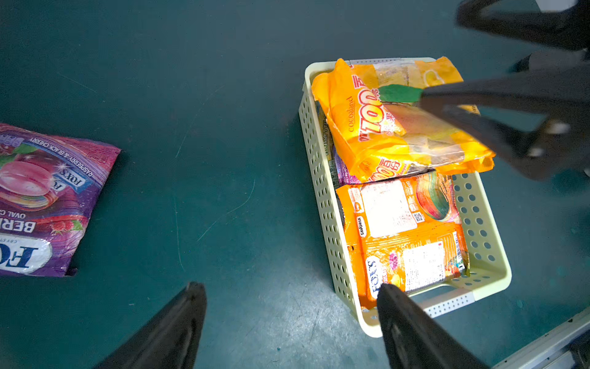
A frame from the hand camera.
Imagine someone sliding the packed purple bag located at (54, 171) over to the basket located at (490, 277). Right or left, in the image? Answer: right
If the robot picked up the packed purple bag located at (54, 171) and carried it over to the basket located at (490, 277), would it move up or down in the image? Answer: down
